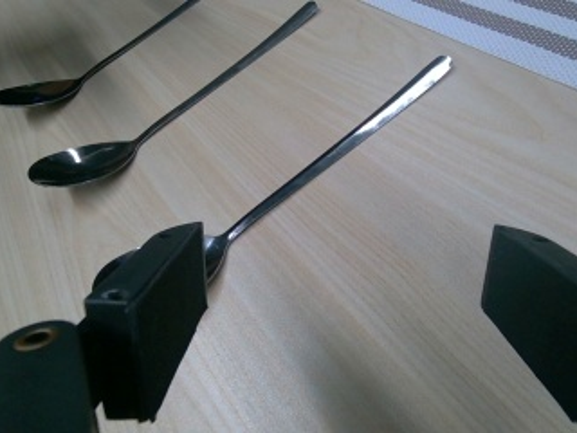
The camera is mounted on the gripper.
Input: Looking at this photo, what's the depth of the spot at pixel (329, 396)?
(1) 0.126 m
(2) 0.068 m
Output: (1) 0.126 m
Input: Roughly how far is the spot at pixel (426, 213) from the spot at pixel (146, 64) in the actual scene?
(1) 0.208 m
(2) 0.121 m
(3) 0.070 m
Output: (1) 0.208 m
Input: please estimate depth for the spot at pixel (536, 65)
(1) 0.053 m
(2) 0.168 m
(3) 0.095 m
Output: (2) 0.168 m
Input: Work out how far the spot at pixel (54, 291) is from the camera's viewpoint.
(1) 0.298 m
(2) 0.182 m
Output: (2) 0.182 m
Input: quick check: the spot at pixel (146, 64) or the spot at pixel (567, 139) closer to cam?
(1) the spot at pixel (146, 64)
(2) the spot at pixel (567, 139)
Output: (2) the spot at pixel (567, 139)
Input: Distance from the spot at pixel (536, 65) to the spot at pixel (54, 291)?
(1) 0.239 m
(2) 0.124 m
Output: (1) 0.239 m
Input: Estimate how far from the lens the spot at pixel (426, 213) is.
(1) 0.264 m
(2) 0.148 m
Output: (2) 0.148 m
